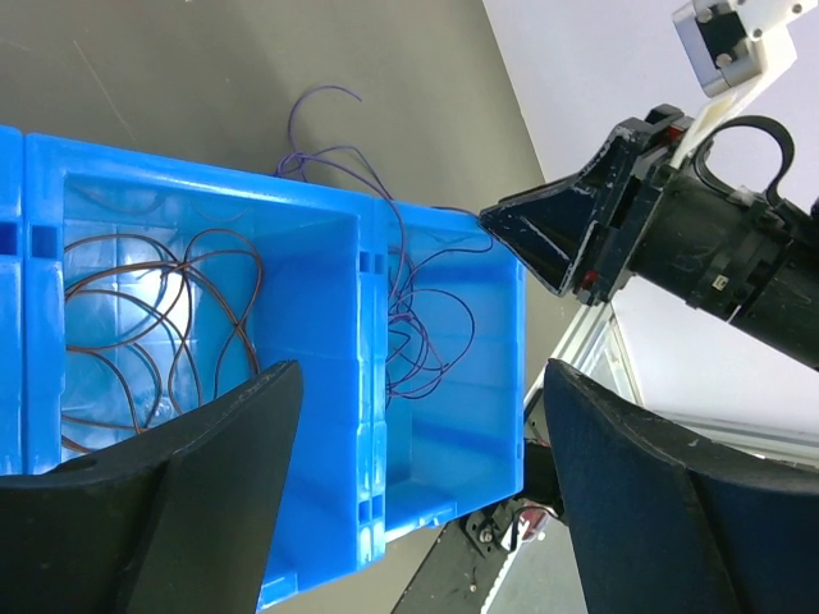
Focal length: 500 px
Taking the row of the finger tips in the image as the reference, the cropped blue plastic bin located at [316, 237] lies above it.
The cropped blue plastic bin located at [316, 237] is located 6.3in from the end effector's fingertips.
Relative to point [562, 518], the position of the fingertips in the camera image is higher.
